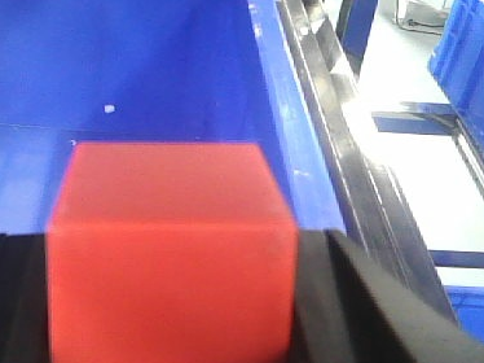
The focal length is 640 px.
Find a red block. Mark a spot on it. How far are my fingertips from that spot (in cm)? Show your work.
Where the fingertips would meet: pixel (163, 263), depth: about 12.0 cm
Red block: pixel (167, 285), depth: about 8.5 cm
Forward = object depth - fingertip depth = 8.5 - 12.0 = -3.5 cm
Right of the fingertips: about 0.1 cm
Down from the fingertips: about -0.6 cm
Total distance = sqrt(forward^2 + right^2 + down^2) = sqrt((-3.5)^2 + 0.1^2 + (-0.6)^2) = 3.6 cm
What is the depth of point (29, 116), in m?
0.531
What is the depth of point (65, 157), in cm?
51.2
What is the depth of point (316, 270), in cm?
9.9
